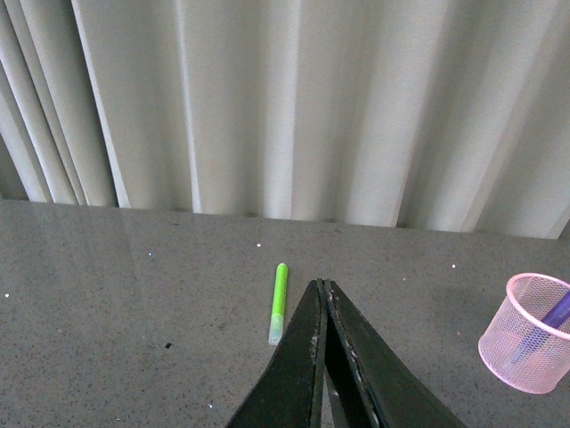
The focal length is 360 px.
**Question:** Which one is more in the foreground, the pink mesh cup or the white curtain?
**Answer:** It's the pink mesh cup.

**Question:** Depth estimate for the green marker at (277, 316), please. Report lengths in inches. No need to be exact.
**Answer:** The depth is 17 inches.

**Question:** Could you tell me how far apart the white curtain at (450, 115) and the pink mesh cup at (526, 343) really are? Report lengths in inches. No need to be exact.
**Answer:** I'd say 14 inches.

